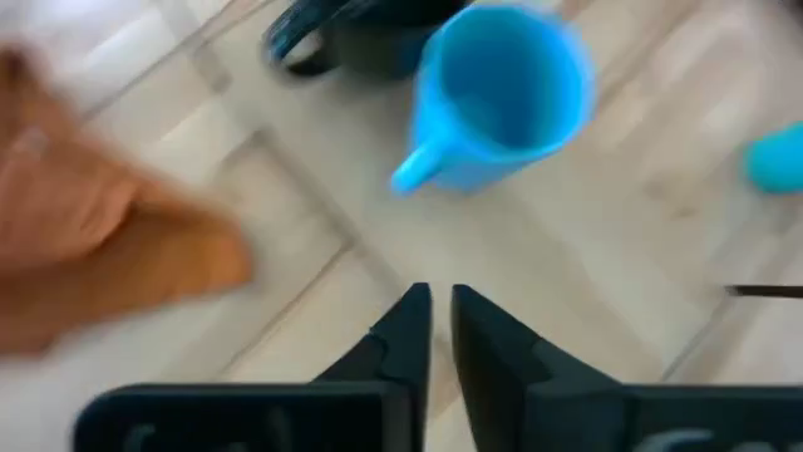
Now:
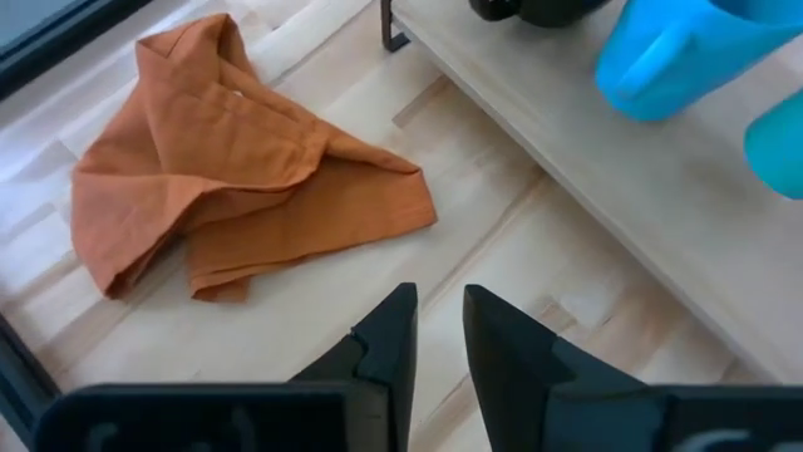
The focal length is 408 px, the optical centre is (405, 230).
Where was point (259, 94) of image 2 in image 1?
[61, 134]
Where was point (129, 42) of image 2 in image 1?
out of view
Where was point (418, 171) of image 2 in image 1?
[236, 225]
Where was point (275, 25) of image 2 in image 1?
[91, 47]
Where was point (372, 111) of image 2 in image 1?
[197, 153]
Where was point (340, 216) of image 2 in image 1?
[153, 269]
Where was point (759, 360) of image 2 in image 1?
hidden
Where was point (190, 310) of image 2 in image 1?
out of view
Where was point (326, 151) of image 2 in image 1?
[135, 202]
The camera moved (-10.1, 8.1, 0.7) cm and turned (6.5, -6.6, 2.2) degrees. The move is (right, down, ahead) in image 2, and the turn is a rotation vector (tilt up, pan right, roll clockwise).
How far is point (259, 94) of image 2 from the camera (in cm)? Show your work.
Same point in image 1: (61, 134)
Lens distortion: small
Corrected for the turn = (61, 134) rotated by (-6.5, 6.6, -2.2) degrees = (137, 199)
Parallax in x = 137 - 259 = -122 px
Pixels from centre = 137 - 405 = -268 px
Depth = (focal length · move right - pixels from centre · move ahead) / parallax = (408 · (-10.1) - (-268) · 0.7) / (-122) = (-4120.8 - (-187.6)) / (-122) = -3933.2 / (-122) = 32.2 cm
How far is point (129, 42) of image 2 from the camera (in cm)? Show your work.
Same point in image 1: out of view, so can't triangulate
Depth ≈ 34.3 cm
